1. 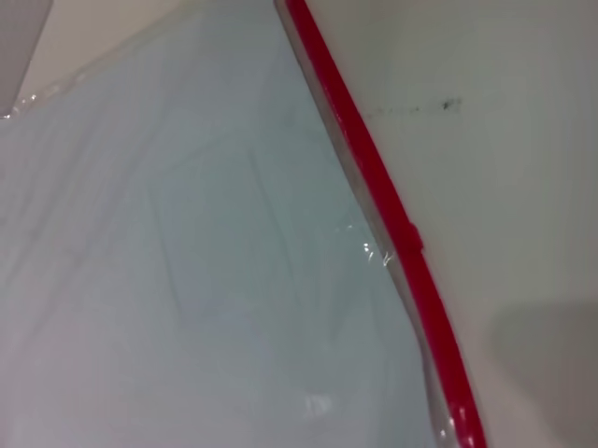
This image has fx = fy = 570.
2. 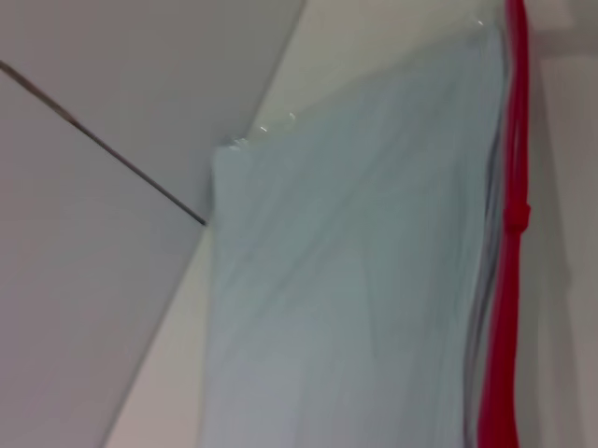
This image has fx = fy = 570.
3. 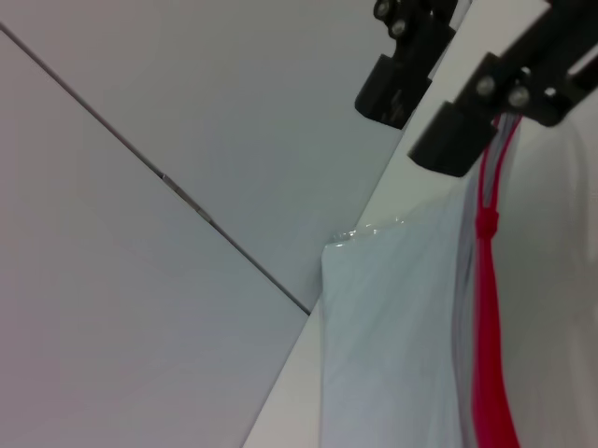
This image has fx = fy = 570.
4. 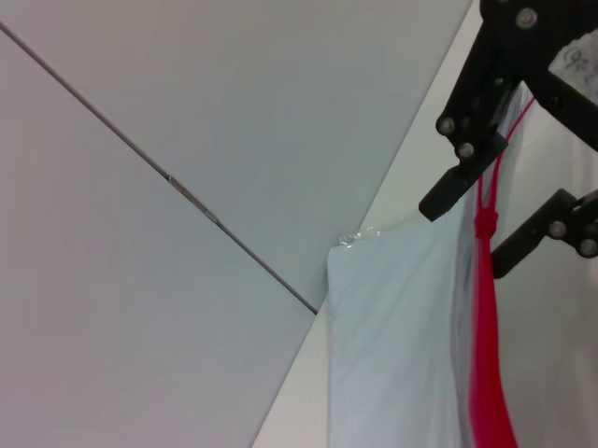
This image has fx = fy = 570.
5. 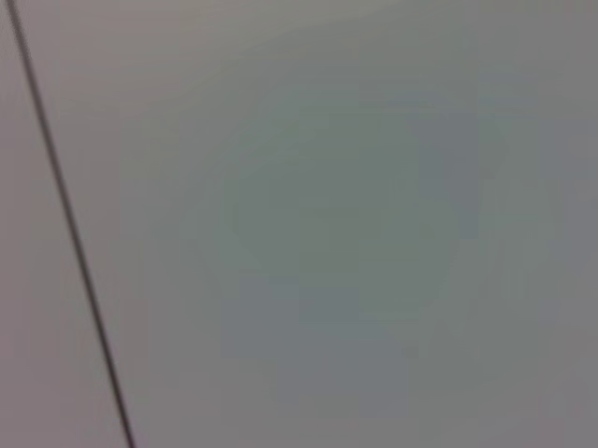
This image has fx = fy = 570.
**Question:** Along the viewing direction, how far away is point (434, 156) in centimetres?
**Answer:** The camera is 38 centimetres from point (434, 156).

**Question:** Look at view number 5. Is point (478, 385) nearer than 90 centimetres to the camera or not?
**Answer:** yes

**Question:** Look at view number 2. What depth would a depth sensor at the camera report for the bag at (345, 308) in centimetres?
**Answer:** Somewhere near 31 centimetres.

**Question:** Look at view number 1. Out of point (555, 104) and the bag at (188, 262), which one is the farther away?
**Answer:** The farther one is the bag at (188, 262).

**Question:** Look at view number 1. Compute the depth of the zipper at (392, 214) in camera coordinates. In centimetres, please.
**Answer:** Its depth is about 26 centimetres.

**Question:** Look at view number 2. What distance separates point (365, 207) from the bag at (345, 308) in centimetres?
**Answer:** It's about 7 centimetres.

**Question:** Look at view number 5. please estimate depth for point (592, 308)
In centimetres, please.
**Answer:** Somewhere near 38 centimetres.

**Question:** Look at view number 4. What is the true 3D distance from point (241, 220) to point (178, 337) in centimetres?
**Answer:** I'd say 9 centimetres.

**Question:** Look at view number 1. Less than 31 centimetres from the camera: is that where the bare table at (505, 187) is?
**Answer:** yes

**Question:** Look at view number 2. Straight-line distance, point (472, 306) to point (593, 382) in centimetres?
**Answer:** About 6 centimetres.

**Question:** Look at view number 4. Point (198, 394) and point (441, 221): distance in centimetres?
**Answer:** Around 22 centimetres.

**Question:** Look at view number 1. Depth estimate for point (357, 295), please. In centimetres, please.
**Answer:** That's 25 centimetres.

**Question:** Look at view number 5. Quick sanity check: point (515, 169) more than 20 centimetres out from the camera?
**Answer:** yes

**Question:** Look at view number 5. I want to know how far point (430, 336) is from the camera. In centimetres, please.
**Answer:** 36 centimetres, roughly.

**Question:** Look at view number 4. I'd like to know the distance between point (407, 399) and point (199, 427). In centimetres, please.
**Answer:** Looks like 14 centimetres.

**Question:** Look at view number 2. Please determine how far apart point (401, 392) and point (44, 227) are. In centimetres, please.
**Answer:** roughly 22 centimetres

